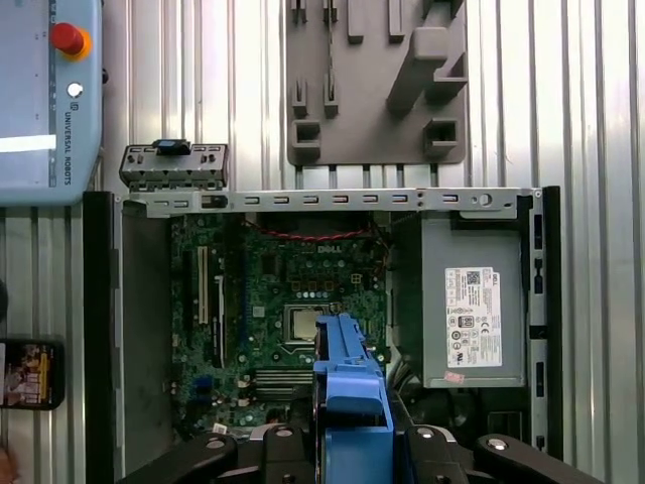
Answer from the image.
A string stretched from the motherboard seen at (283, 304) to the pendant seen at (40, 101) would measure 14 in.
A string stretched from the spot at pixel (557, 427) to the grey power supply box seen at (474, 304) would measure 4 in.
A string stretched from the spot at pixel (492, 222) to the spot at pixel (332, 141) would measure 9 in.
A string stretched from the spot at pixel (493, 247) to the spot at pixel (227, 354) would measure 10 in.
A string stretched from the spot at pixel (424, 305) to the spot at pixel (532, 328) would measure 3 in.
